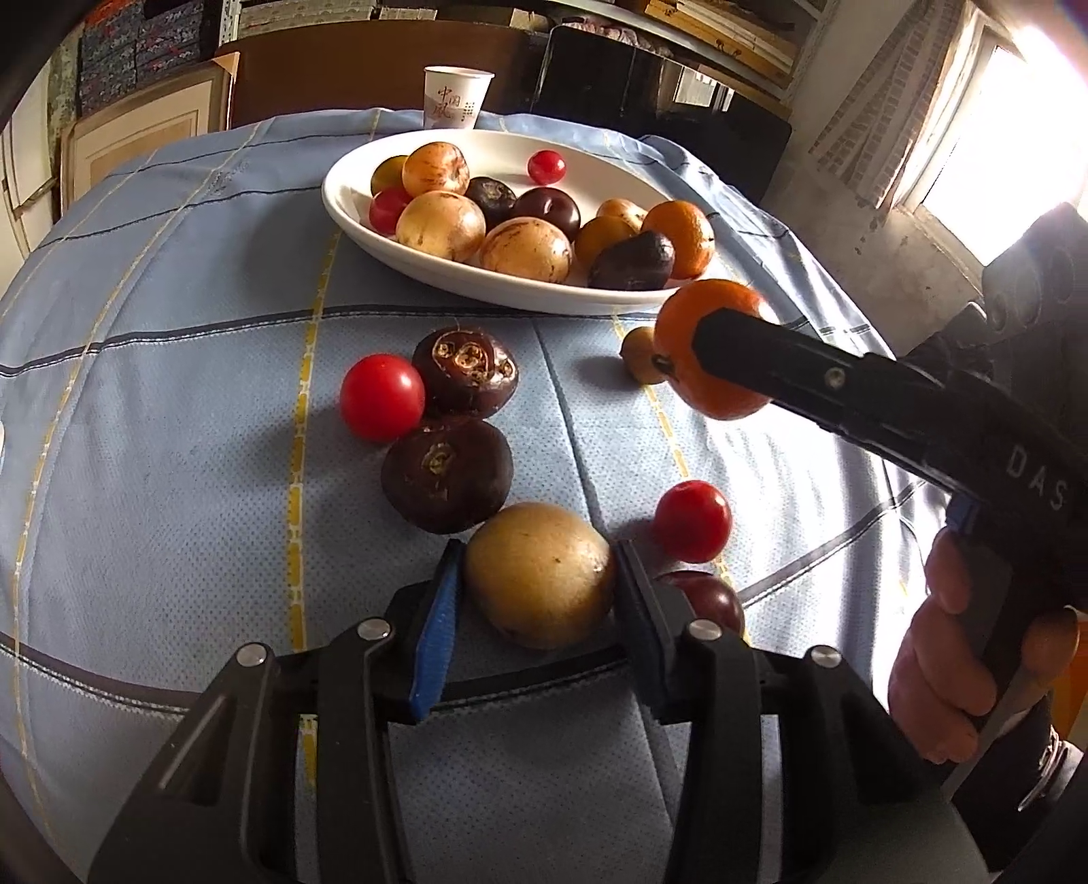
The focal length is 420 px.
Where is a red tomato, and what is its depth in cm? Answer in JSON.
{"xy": [383, 397], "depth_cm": 12.8}
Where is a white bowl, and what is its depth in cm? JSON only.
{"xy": [500, 154], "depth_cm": 29.7}
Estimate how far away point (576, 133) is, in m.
0.450
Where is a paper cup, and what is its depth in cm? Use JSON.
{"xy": [455, 93], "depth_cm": 29.5}
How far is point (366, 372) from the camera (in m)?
0.126
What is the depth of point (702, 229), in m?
0.198
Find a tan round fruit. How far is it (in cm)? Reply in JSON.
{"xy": [538, 569], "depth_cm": 10.5}
